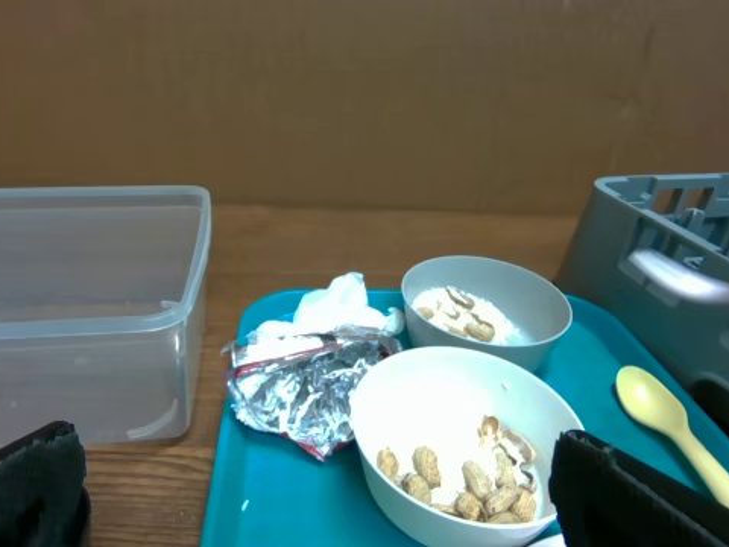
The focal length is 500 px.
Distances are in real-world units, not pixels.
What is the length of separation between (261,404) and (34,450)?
22.3 centimetres

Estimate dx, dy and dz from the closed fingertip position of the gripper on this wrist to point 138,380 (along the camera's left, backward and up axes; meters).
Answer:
(0.110, -0.157, -0.023)

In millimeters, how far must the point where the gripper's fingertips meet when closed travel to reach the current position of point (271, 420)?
207

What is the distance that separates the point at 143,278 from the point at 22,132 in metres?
0.32

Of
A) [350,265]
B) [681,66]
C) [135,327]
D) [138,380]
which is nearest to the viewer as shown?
[135,327]

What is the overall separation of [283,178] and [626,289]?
15.13 inches

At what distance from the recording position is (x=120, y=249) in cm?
38.0

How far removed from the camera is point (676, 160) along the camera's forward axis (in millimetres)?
625

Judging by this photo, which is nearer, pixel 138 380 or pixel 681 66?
pixel 138 380

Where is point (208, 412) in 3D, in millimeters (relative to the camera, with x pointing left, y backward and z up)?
(101, -312, -90)

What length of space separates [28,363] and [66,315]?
17.3cm

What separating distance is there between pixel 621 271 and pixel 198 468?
34.9 cm

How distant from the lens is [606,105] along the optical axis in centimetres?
58.4

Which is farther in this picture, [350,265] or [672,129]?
[672,129]

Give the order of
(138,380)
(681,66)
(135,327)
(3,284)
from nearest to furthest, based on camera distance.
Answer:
(135,327), (138,380), (3,284), (681,66)

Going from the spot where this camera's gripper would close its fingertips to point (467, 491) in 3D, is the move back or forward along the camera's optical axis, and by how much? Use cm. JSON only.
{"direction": "forward", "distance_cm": 16.7}

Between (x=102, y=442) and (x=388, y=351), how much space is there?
0.18 metres

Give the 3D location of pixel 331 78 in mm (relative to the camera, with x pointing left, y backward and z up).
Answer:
(37, -545, 216)

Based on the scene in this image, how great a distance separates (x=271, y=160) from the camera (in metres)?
0.59

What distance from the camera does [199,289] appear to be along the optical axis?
27.4 centimetres

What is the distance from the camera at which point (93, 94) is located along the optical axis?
0.53 m

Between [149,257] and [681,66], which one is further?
[681,66]

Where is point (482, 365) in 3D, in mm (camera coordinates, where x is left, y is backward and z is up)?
(-70, -303, -55)

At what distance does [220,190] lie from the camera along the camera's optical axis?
1.982 ft

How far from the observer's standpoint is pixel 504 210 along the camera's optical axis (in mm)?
643

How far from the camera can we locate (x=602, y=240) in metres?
0.43

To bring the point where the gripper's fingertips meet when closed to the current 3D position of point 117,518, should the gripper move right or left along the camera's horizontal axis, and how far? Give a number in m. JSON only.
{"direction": "left", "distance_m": 0.119}
